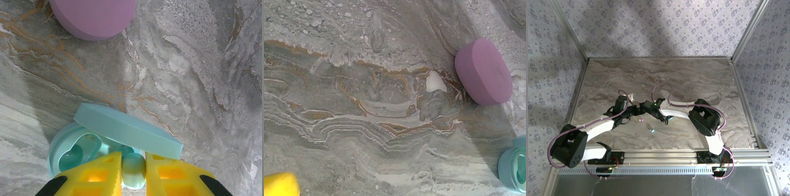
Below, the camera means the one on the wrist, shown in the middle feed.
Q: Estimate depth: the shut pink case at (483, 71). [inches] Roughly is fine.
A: 8 inches
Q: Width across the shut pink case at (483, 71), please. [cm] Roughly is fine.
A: 4 centimetres
